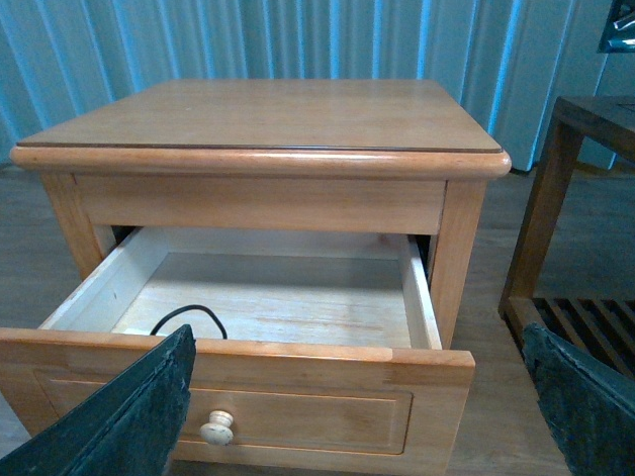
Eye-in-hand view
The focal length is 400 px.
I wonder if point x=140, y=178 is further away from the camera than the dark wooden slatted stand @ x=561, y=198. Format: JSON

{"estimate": false}

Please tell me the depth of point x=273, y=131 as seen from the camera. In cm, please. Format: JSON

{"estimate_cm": 41.5}

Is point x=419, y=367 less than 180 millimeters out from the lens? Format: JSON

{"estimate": false}

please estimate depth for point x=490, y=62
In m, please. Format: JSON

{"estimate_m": 1.362}

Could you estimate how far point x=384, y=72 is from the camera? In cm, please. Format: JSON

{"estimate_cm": 140.9}

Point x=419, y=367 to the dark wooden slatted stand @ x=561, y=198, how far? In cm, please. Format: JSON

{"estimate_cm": 62.1}

